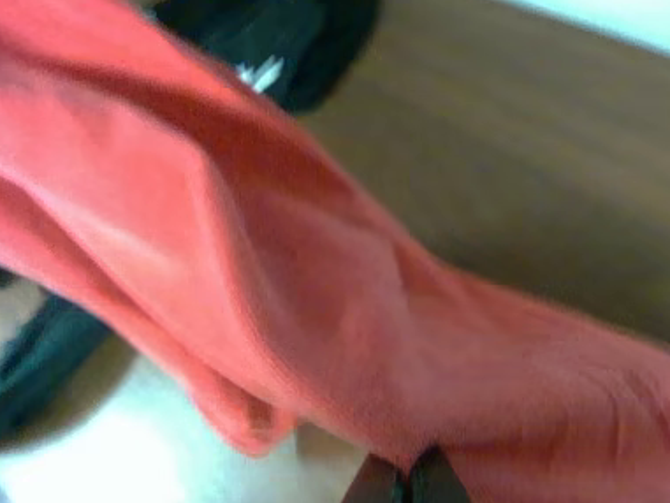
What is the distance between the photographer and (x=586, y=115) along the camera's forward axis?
0.476m

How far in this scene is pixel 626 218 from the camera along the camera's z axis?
419 millimetres

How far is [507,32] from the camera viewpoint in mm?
562

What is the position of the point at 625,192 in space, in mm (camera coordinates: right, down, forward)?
(230, -47, 428)

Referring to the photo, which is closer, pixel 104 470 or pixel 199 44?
pixel 104 470

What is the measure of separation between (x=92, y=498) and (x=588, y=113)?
0.561 m

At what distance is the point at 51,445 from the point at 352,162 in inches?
16.06

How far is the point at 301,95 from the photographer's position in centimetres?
64.4

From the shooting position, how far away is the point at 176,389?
0.550m

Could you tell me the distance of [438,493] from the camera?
71mm

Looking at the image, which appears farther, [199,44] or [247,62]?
[199,44]

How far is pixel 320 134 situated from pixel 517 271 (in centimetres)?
27.8

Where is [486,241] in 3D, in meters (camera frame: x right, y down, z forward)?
(0.127, -0.008, 0.467)

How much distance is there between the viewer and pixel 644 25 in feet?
1.531

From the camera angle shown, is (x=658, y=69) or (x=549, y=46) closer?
(x=658, y=69)

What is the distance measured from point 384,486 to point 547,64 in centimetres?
53.0

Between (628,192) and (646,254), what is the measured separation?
56 millimetres

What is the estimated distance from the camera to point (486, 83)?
1.790ft

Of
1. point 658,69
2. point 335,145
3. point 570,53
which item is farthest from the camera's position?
point 335,145

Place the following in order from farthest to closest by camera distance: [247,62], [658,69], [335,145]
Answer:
[247,62] → [335,145] → [658,69]

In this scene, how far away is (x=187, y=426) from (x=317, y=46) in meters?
0.430

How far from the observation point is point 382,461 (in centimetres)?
8.2

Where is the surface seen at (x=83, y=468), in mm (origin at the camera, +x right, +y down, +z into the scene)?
(-233, 204, 560)
